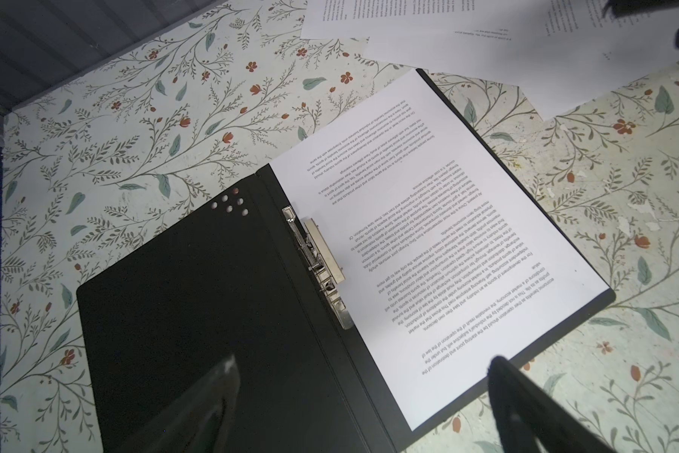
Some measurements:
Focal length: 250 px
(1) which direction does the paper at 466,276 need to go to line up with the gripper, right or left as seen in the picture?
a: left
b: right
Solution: a
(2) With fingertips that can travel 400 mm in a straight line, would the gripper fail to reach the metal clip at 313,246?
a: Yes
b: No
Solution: b
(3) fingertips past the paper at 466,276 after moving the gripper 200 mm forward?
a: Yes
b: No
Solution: a
